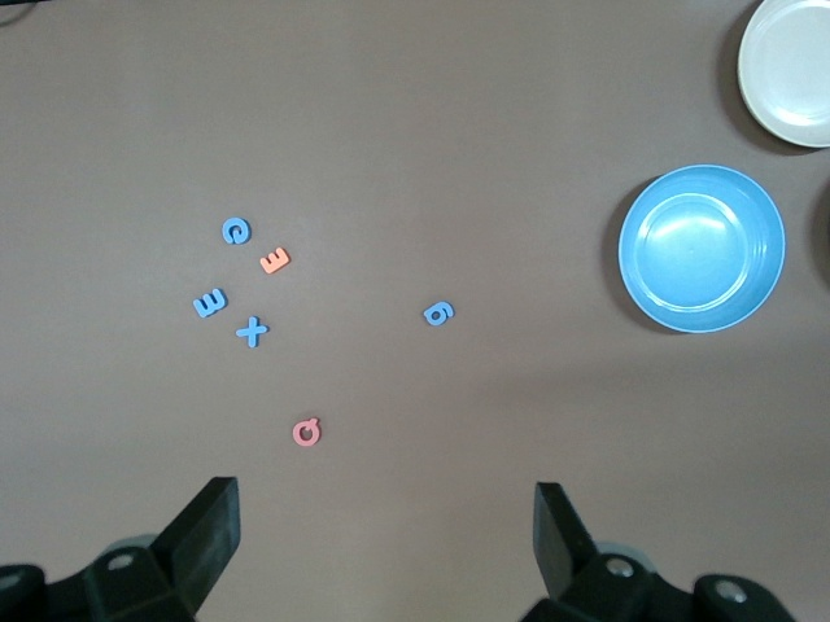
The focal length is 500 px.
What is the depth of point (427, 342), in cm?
62.4
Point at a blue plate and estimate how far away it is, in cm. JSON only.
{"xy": [702, 239], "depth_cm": 60.6}
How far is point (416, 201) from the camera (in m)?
0.611
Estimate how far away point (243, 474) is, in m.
0.640
